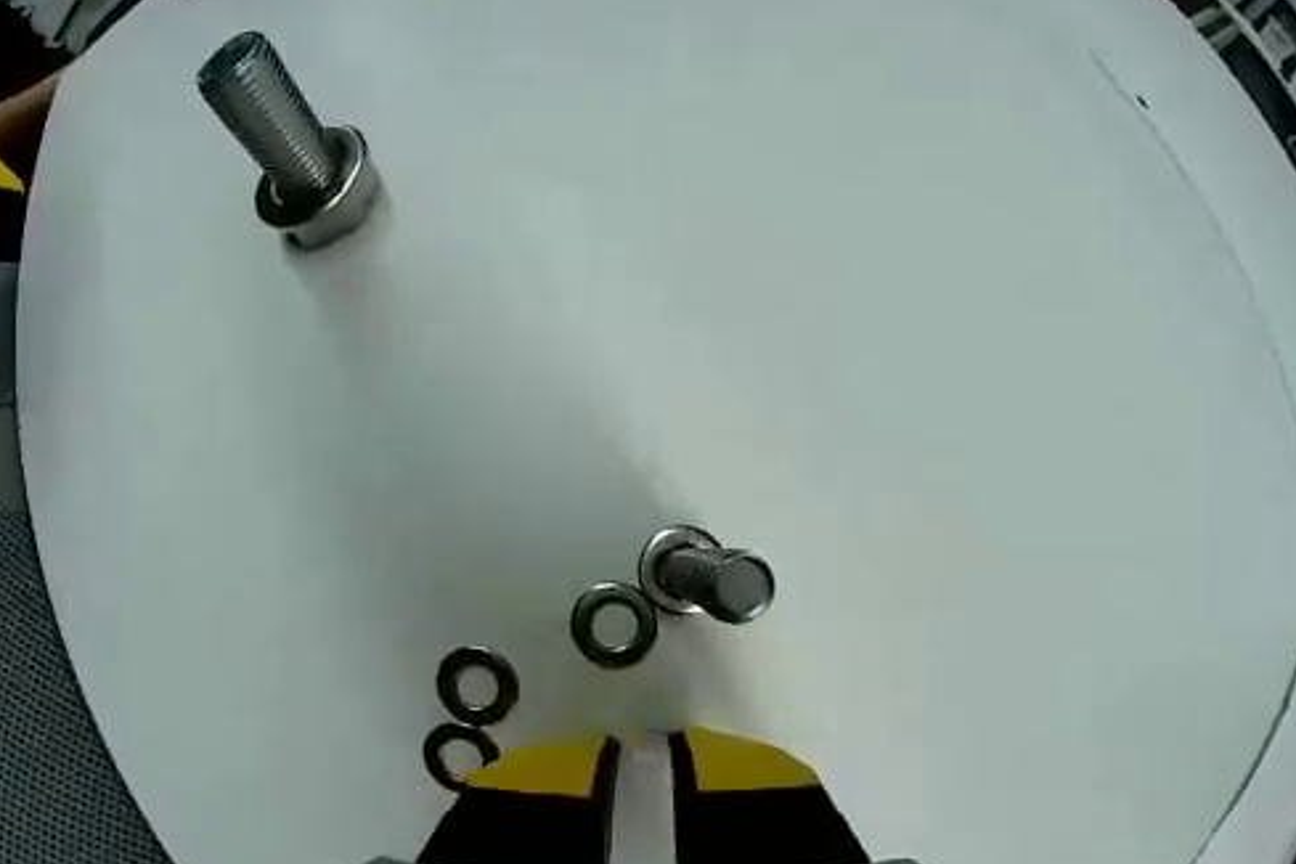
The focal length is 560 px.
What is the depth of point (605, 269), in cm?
13.3
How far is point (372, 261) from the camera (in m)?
0.134
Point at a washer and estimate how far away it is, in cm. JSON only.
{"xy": [610, 592], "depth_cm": 12.5}
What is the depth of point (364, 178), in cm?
12.3
